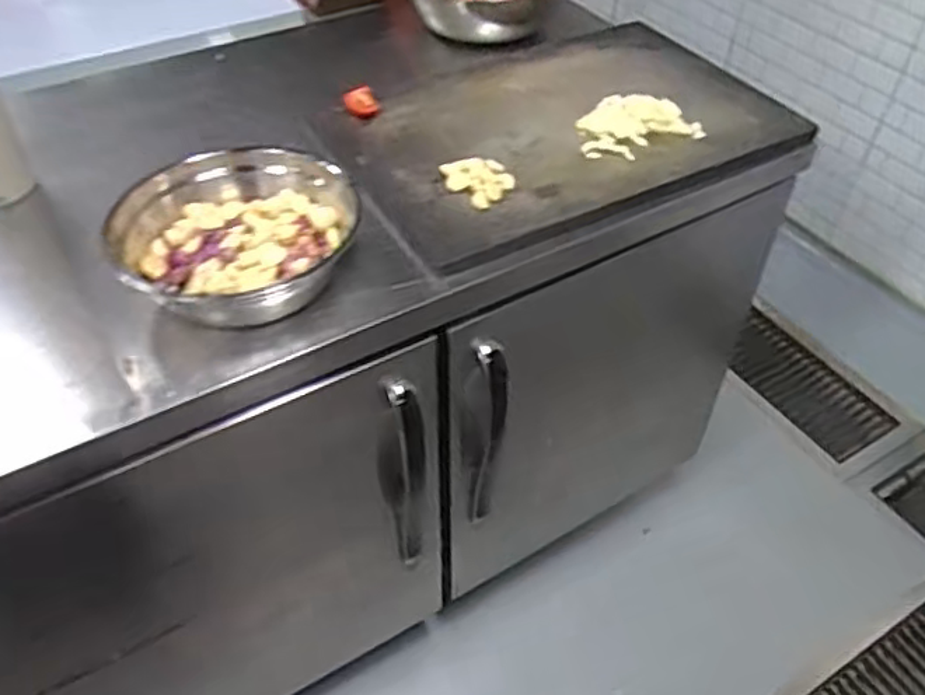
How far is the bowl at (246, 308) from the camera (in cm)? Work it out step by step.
Opposite edges: (102, 229), (356, 229)
True size ≈ 27.4 cm
Size in the image = 356 - 102 = 254 px
Focal length ≈ 790 px
Depth = focal length × true size / size in the image = 790 × 27.4 / 254 = 85.2 cm
